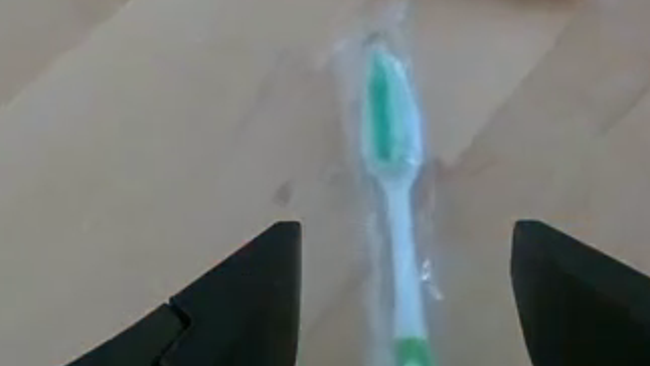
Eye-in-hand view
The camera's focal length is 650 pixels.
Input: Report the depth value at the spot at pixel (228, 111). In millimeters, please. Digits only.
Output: 157
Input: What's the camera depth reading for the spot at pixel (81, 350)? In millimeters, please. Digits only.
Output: 137
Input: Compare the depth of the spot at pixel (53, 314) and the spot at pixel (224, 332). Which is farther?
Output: spot at pixel (53, 314)
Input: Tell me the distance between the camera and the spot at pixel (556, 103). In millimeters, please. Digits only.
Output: 162
